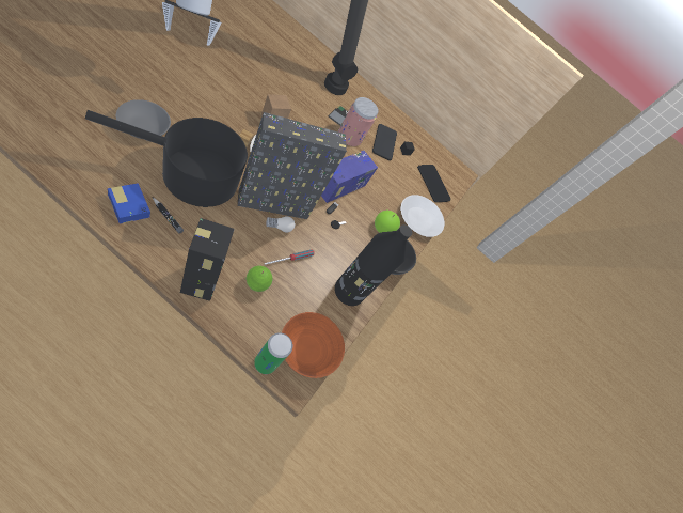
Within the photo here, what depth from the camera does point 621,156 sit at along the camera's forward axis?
1950 mm

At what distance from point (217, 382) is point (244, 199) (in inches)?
35.65

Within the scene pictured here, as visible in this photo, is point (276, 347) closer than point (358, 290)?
Yes

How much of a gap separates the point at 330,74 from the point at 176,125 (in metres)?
0.659

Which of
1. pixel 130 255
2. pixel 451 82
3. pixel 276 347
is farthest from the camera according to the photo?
pixel 451 82

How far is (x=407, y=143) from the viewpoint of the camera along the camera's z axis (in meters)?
1.544

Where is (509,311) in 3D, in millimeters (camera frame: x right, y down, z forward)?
(954, 312, 2548)

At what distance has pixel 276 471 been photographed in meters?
1.693

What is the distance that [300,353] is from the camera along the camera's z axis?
3.490 ft

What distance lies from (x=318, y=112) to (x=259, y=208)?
0.474 m

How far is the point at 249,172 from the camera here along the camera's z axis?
108.5cm

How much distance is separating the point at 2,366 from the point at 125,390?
0.399 meters

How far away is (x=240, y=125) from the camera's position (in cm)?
134.1

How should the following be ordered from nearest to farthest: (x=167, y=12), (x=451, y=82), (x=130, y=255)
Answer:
(x=130, y=255), (x=167, y=12), (x=451, y=82)

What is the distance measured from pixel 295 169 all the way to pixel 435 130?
77.4 centimetres

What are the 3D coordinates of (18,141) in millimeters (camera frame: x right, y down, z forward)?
(-760, -270, 1056)

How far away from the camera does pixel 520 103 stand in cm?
142.6

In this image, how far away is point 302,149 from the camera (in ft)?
3.353

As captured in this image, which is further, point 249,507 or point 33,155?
point 249,507

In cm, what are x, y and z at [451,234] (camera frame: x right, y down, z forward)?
(65.8, -13.0, 267.2)

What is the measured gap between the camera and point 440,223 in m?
1.437

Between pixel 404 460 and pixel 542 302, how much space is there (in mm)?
1351

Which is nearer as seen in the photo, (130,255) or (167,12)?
(130,255)
